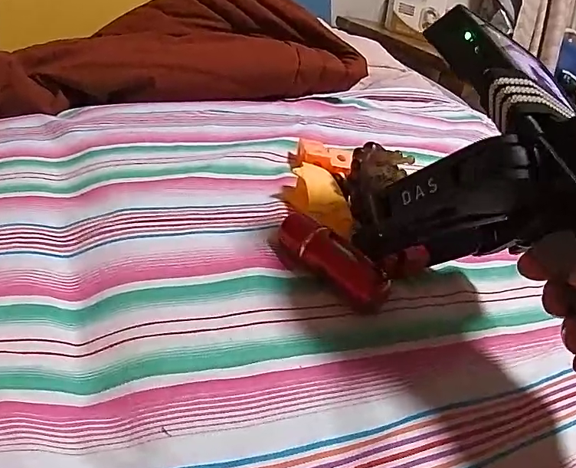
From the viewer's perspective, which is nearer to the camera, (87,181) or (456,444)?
(456,444)

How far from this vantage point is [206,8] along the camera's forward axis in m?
0.641

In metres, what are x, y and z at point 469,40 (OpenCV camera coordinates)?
(0.087, -0.092, 0.194)

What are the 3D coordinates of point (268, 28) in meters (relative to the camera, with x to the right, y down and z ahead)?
(-0.011, -0.284, 0.606)

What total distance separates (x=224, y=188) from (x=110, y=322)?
150 mm

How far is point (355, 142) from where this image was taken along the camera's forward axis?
1.560 ft

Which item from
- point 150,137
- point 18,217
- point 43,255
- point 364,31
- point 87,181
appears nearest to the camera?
point 43,255

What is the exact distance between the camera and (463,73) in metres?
0.199

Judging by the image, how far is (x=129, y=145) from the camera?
1.237 ft

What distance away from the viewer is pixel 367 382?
20.8 centimetres

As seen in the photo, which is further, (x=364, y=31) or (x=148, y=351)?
(x=364, y=31)

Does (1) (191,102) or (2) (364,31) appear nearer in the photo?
(1) (191,102)

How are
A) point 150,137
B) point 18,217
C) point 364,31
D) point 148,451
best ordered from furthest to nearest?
point 364,31 → point 150,137 → point 18,217 → point 148,451

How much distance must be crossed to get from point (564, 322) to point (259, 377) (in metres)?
0.143

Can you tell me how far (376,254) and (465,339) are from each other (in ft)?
0.230

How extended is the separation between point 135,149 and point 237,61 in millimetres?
190

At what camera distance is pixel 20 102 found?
17.11 inches

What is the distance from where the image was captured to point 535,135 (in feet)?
0.541

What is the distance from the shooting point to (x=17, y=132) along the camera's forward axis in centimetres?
38.9

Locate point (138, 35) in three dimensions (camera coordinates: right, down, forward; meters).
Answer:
(-0.186, -0.289, 0.601)

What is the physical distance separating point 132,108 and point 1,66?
158mm

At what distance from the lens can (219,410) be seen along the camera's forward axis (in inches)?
7.04

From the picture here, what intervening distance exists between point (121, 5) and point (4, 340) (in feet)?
2.941
